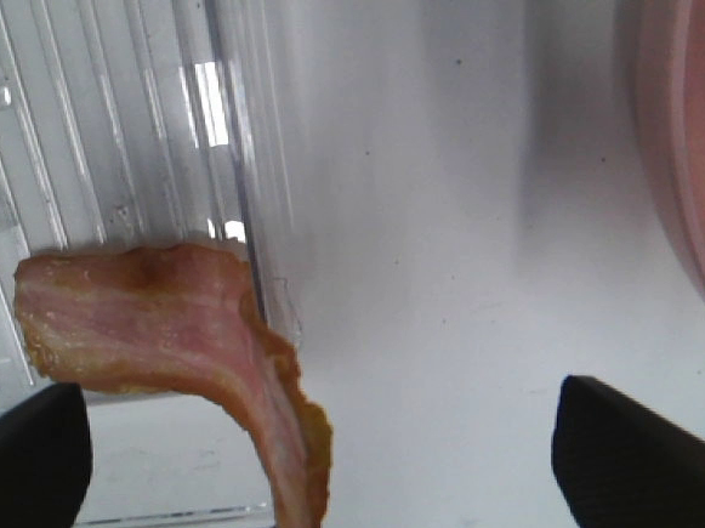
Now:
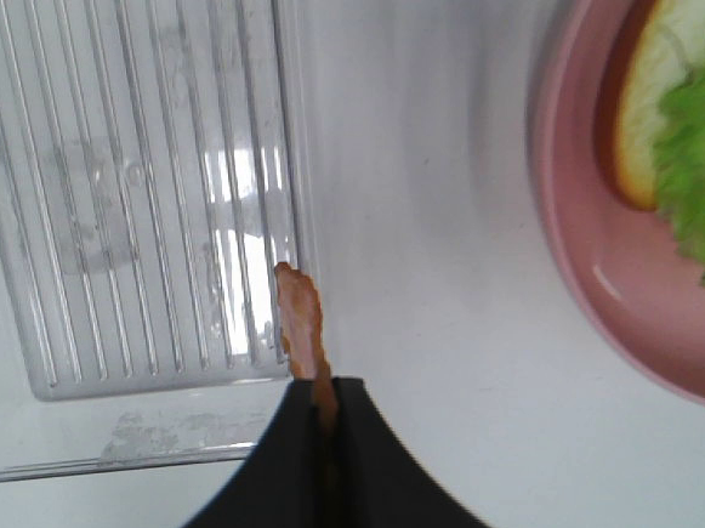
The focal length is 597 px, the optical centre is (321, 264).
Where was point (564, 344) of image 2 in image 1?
[653, 332]
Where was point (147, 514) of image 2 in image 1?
out of view
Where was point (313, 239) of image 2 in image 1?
[283, 190]
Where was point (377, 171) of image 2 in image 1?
[381, 80]
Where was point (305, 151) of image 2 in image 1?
[263, 48]
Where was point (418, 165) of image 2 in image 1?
[445, 68]
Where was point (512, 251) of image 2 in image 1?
[587, 201]
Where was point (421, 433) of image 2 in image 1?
[443, 452]
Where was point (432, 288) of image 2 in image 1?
[463, 257]
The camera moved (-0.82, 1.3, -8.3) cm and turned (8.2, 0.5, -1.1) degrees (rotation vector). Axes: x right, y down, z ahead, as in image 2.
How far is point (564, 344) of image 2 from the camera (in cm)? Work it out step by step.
In image 1: (653, 332)
Lens distortion: small
With the camera's turn undone = (653, 332) rotated by (-8.2, -0.5, 1.1) degrees = (653, 427)
Shift in x = 653 - 564 = 89 px
Pixels from centre = 653 - 321 = 332 px
Depth = (focal length × move right - pixels from centre × move ahead) / shift = (597 × (-0.82) - 332 × (-8.3)) / 89 = (-489.54 - (-2755.6)) / 89 = 2266.06 / 89 = 25.5 cm
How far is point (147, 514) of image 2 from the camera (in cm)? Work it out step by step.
In image 1: out of view, so can't triangulate
Depth ≈ 27.4 cm
